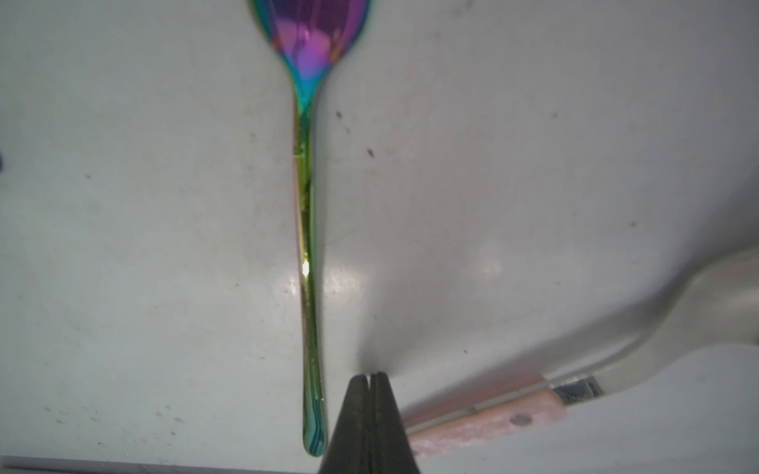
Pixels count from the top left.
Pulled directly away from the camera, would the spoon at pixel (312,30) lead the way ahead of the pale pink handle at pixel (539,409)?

no

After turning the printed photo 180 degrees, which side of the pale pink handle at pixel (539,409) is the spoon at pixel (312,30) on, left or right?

right

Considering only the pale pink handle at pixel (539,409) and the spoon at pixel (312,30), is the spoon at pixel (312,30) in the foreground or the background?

the foreground

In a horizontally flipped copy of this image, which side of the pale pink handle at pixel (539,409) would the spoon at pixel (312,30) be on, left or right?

right

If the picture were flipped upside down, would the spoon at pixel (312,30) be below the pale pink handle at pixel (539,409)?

yes

